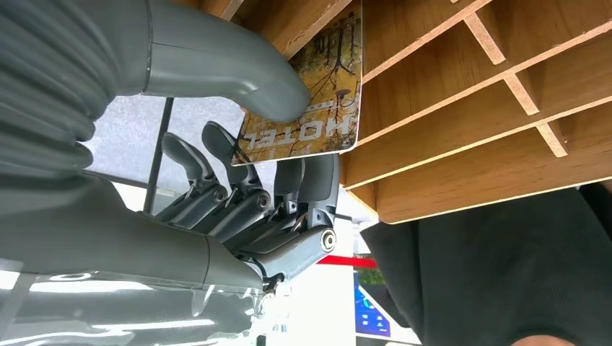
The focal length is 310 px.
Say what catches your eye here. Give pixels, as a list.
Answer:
- card [317, 94]

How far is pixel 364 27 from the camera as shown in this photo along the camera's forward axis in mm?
109

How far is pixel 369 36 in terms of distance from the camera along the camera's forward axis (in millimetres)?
106
